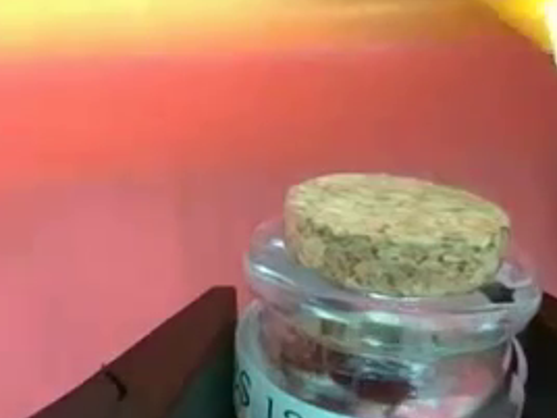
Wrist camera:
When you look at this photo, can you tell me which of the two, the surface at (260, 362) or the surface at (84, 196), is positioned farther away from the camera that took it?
The surface at (84, 196)
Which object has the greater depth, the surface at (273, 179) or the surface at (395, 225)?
The surface at (273, 179)
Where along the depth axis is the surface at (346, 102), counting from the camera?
0.169 metres
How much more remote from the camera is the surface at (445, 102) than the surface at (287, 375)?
0.091 metres
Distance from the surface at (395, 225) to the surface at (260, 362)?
0.024 metres
